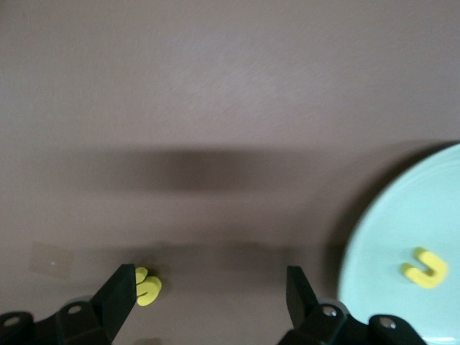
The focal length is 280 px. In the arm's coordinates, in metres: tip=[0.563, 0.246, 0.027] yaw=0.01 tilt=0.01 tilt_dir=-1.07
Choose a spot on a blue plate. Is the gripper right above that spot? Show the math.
Blue plate: at (415, 213)
Where the gripper would land: (215, 252)
Gap right in the image ≈ 0.137 m
Gap up in the image ≈ 0.027 m
Image right, in the arm's axes = (cos(yaw), sin(yaw)) = (cos(0.01), sin(0.01)) = (1.000, 0.010)
Image up, in the arm's axes = (-sin(yaw), cos(yaw)) = (-0.010, 1.000)
Move = gap right * image right + gap up * image up = 0.137 * (1.000, 0.010) + 0.027 * (-0.010, 1.000) = (0.137, 0.028) m
Goal = tip + move = (0.563, 0.246) + (0.137, 0.028) = (0.700, 0.274) m
Distance to move = sqrt(0.137^2 + 0.028^2) = 0.140 m
Lined up (within 0.02 m)? 0.140 >= 0.02, so no
